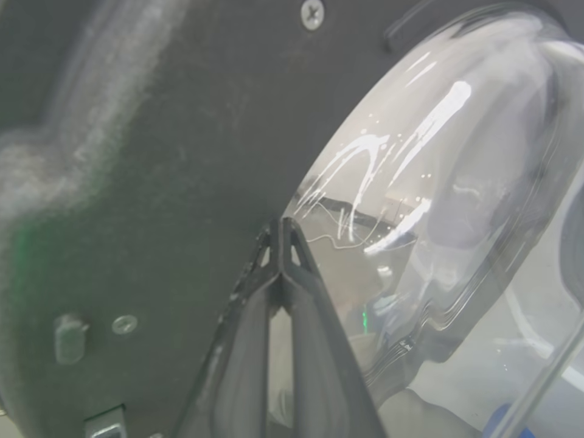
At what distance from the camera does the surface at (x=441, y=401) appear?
Depth: 56.5 cm.
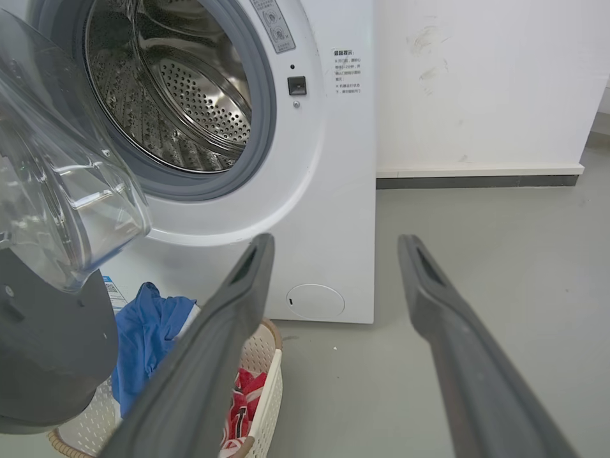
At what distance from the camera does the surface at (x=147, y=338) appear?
Depth: 54.3 cm.
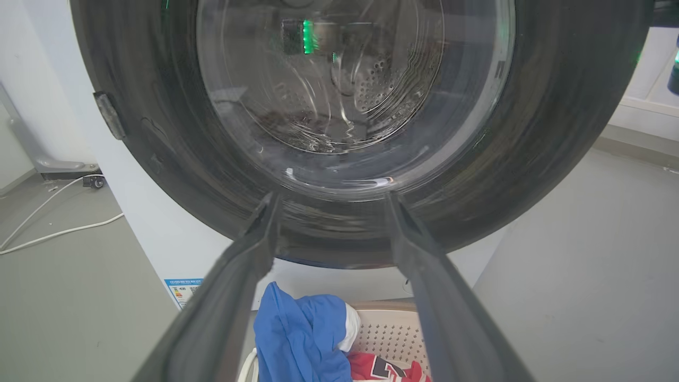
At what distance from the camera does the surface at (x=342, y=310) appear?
Depth: 38.5 cm.
